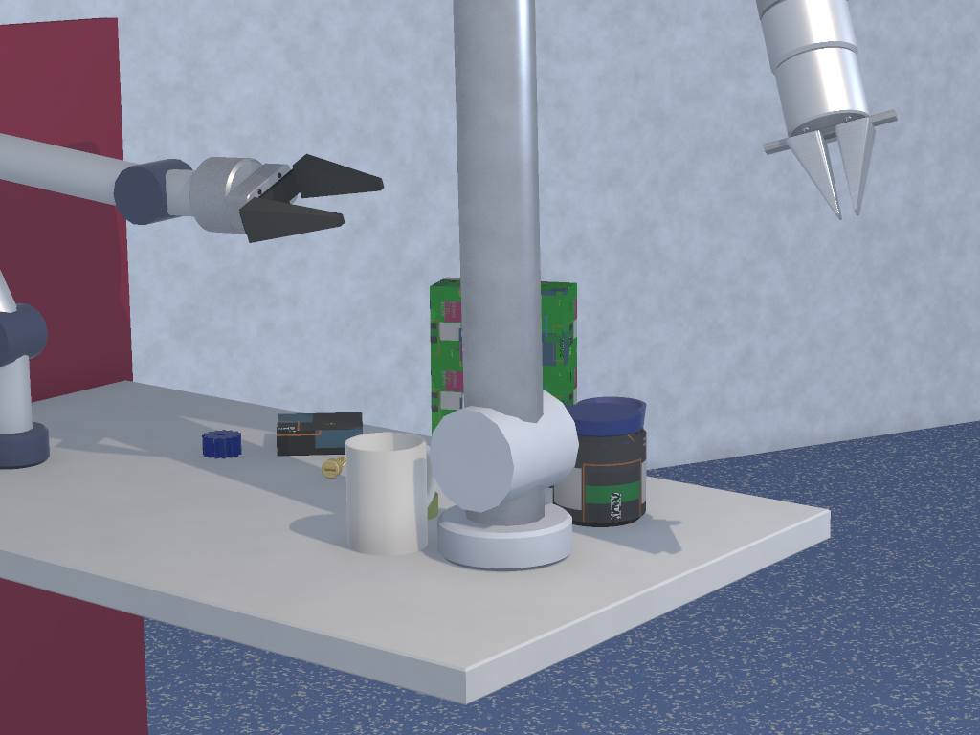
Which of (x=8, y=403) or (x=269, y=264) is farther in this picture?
(x=269, y=264)

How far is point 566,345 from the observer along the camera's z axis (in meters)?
2.213

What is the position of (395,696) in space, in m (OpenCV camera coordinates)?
(-0.174, 0.606, 4.154)

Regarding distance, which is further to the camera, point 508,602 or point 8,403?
point 8,403

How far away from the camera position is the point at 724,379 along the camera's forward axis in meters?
5.794

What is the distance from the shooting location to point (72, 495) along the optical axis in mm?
2227

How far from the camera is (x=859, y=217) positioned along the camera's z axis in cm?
590.1

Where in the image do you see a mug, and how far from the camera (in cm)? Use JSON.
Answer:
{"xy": [388, 493], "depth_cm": 200.6}

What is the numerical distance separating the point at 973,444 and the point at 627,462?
4040mm

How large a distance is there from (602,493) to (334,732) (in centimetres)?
199.9

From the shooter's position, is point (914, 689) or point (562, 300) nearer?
point (562, 300)

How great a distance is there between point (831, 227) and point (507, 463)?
4.042 meters

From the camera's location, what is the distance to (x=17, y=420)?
2.333 m

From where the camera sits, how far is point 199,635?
14.751 ft

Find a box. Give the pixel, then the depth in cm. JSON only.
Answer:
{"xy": [316, 433], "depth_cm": 236.9}

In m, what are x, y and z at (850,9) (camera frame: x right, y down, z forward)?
(0.922, -0.917, 5.765)

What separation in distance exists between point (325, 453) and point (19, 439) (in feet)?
1.038

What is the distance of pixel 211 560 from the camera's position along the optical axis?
200.9cm

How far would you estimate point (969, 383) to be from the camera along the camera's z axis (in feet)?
20.275
